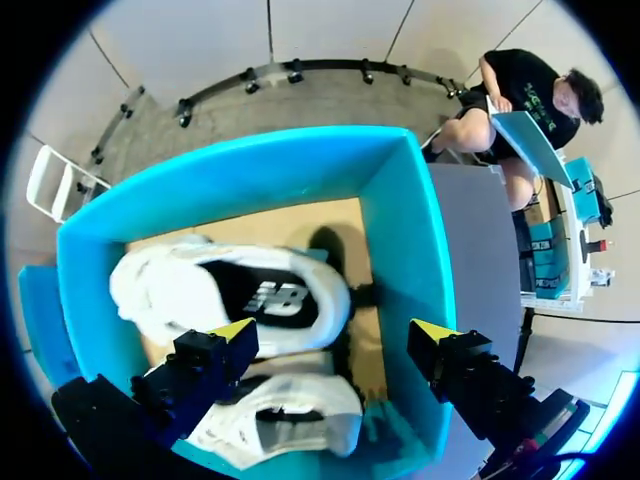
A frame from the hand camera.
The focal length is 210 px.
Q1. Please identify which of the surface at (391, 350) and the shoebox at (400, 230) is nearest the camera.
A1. the shoebox at (400, 230)

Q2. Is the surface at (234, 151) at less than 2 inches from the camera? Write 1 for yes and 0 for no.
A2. 0

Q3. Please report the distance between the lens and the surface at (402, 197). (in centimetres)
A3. 14.7 centimetres

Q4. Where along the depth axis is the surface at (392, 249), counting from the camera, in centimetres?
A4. 18.3 centimetres

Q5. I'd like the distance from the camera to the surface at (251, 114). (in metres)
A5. 1.043 metres

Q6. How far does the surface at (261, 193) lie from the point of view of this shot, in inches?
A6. 7.1 inches

